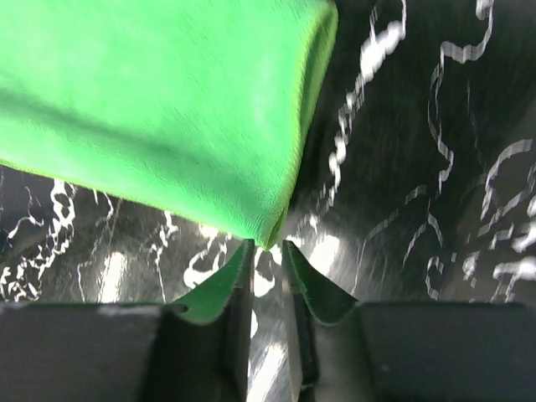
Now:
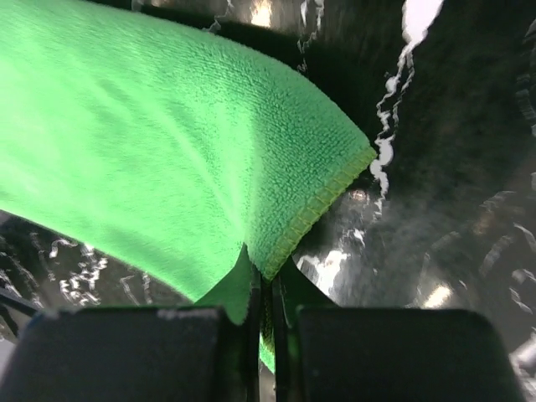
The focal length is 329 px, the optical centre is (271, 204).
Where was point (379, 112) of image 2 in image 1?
[339, 116]
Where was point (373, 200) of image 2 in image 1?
[328, 188]
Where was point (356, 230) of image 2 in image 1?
[312, 216]
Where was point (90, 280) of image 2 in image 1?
[40, 268]
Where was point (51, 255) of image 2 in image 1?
[10, 236]
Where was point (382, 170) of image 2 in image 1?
[337, 165]
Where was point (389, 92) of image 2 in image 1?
[347, 107]
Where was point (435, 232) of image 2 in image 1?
[371, 221]
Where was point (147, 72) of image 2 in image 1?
[181, 64]
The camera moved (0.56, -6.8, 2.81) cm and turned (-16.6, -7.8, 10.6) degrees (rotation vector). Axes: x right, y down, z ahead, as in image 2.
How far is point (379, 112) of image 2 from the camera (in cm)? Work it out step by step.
In image 1: (339, 116)
Lens distortion: small
Without the rotation = (339, 116) rotated by (16.6, 7.8, -10.6) degrees = (370, -22)
Parallax in y = -22 − 112 = -134 px
Pixels from centre = -22 − 204 = -226 px
Depth = (focal length × move down − pixels from centre × move ahead) ÷ parallax = (329 × (-6.8) − (-226) × 2.81) ÷ (-134) = (-2237.2 − (-635.06)) ÷ (-134) = -1602.14 ÷ (-134) = 12.0 cm
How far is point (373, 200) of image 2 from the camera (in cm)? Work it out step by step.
In image 1: (328, 188)
Lens distortion: small
Without the rotation = (328, 188) rotated by (16.6, 7.8, -10.6) degrees = (367, 70)
Parallax in y = 70 − 200 = -130 px
Pixels from centre = 70 − 204 = -134 px
Depth = (focal length × move down − pixels from centre × move ahead) ÷ parallax = (329 × (-6.8) − (-134) × 2.81) ÷ (-130) = (-2237.2 − (-376.54)) ÷ (-130) = -1860.66 ÷ (-130) = 14.3 cm
